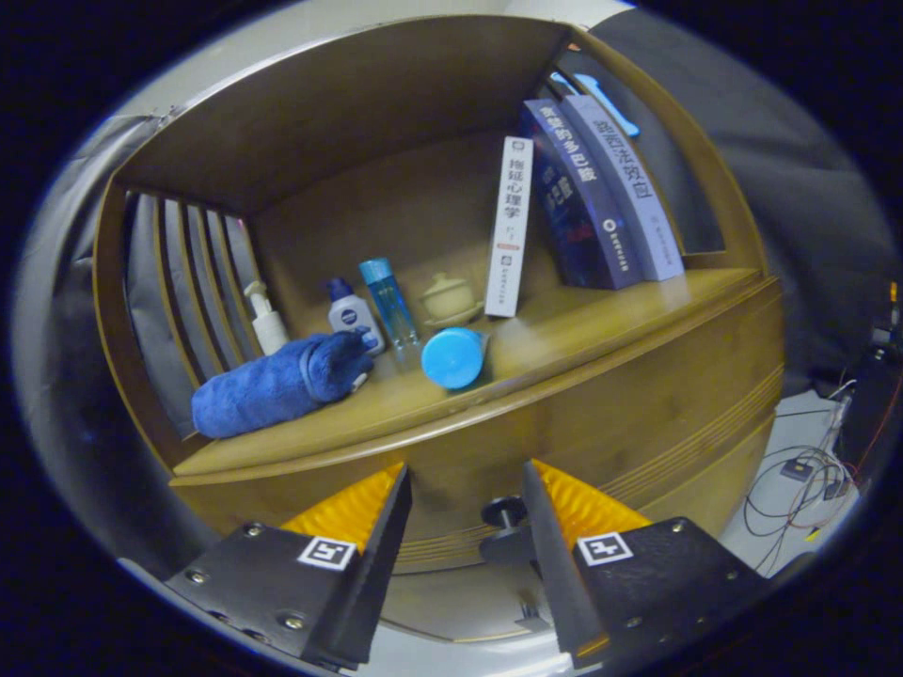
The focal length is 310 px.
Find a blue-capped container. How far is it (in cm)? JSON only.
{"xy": [454, 358], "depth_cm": 14.4}
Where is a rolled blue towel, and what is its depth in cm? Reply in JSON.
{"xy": [273, 385], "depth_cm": 19.7}
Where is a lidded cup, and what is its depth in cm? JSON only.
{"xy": [449, 298], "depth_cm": 37.6}
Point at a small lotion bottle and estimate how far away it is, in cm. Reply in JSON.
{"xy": [350, 311], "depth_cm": 40.8}
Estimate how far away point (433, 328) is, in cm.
42.0
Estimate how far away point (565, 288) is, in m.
0.401
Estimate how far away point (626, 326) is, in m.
0.155
